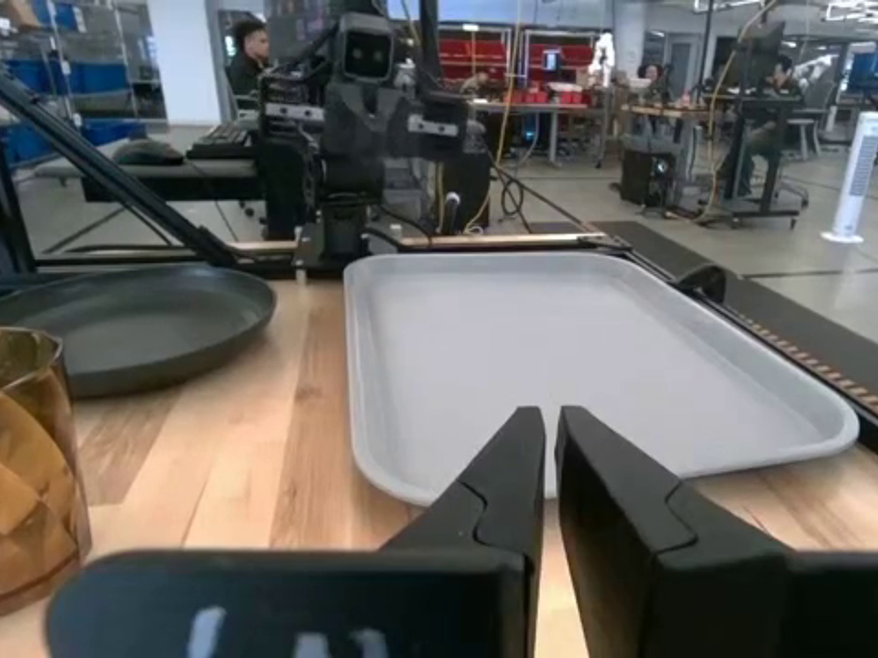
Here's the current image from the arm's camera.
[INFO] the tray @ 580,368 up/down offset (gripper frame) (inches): down by 6
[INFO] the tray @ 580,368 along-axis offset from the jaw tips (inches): 14
